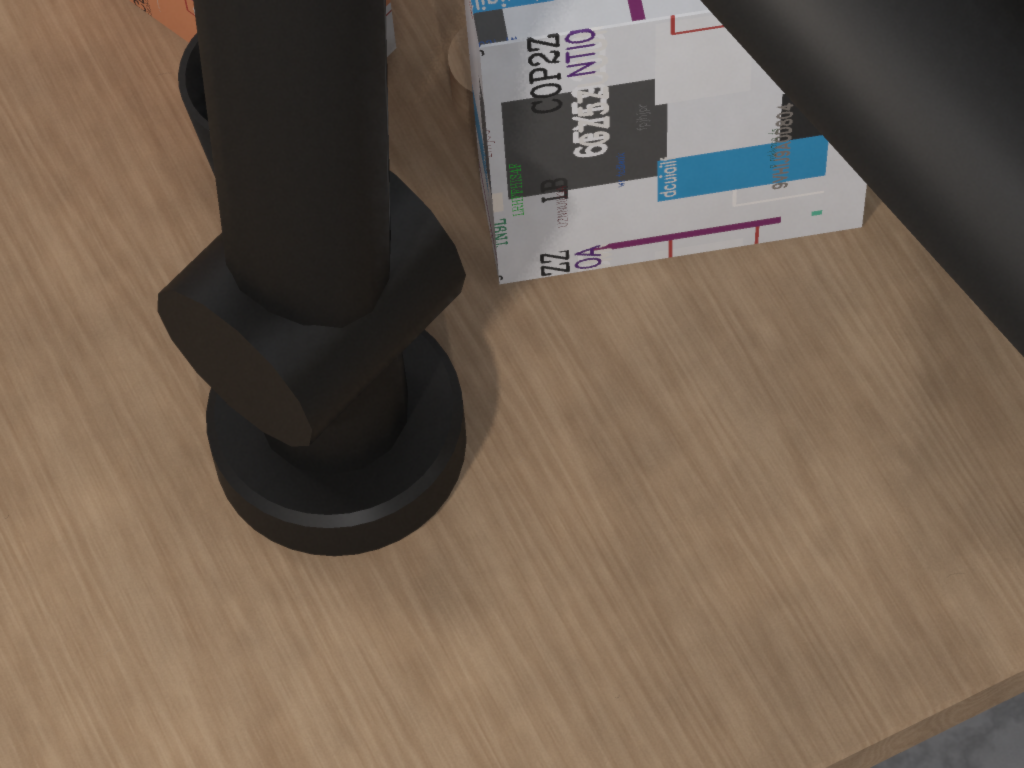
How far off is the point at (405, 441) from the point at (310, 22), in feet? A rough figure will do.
1ft

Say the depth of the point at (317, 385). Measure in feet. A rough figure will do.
4ft

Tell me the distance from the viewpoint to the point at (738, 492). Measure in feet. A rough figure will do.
4ft

